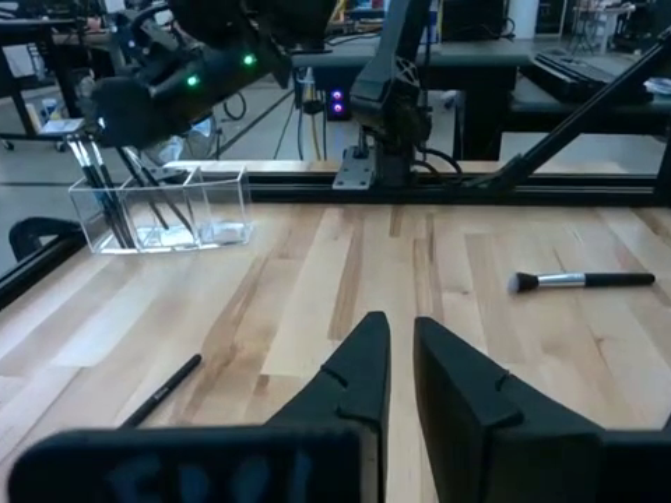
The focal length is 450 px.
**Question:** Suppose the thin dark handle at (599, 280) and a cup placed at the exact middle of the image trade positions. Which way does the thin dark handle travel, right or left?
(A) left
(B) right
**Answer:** (A) left

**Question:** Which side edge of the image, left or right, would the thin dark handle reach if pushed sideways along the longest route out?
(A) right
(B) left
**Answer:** (B) left

